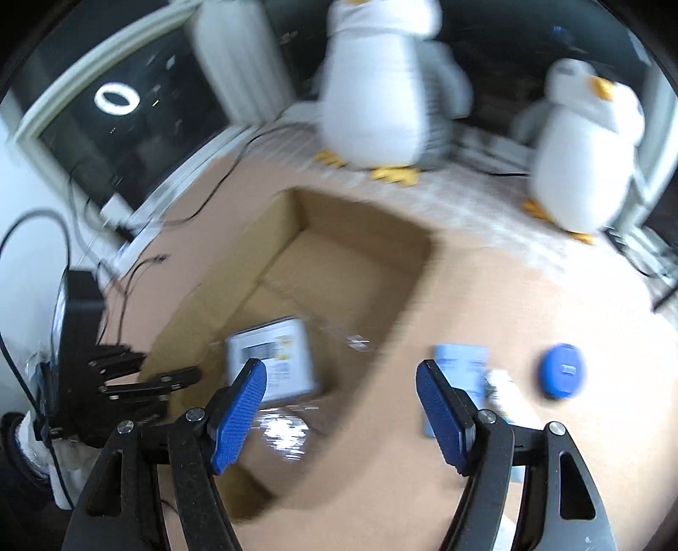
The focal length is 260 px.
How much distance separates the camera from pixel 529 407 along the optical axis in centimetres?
16.3

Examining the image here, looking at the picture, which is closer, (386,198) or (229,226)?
(386,198)

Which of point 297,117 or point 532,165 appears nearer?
point 532,165

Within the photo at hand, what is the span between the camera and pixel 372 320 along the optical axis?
0.226 meters

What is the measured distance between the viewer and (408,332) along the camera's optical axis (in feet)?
0.718

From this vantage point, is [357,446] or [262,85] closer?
[357,446]

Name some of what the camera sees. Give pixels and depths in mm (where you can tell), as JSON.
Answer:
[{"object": "blue round disc", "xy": [562, 371]}, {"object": "pale blue card", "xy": [460, 365], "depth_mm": 190}]

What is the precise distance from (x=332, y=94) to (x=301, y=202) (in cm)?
15.8

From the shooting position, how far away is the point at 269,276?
0.891 ft

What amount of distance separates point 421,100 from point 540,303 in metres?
0.250

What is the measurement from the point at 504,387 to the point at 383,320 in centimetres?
12.2

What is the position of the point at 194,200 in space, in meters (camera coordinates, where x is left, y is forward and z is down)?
(0.265, 0.403, -0.173)

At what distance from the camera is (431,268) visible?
0.552 ft

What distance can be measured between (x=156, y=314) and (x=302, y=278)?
0.224 meters

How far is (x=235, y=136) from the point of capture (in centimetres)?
48.5

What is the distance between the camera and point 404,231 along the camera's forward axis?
20.4cm

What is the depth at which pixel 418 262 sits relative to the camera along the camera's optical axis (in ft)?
0.729

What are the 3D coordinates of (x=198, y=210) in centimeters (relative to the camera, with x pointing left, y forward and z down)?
(24.2, 38.4, -14.4)
